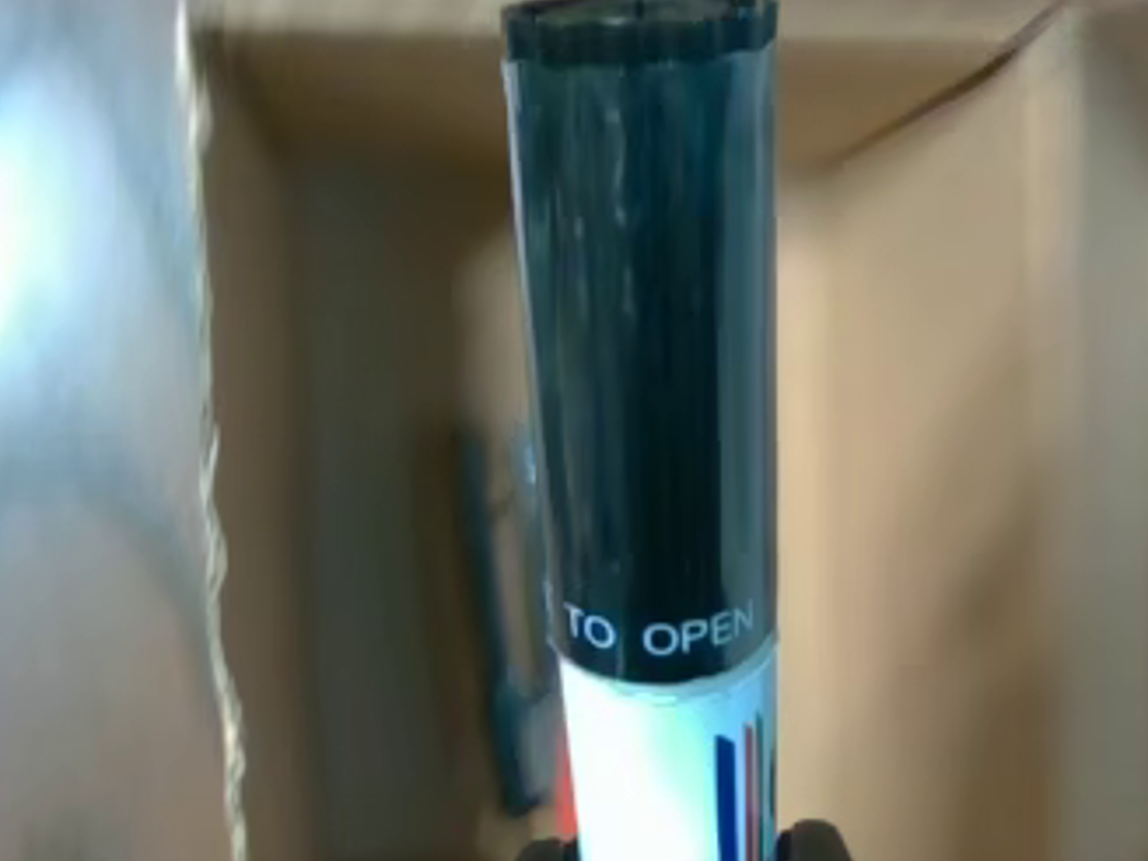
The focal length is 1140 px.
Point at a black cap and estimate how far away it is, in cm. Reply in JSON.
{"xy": [642, 75], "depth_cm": 6.1}
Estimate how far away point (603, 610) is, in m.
0.073
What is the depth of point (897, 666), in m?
0.258
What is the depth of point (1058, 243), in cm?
20.0
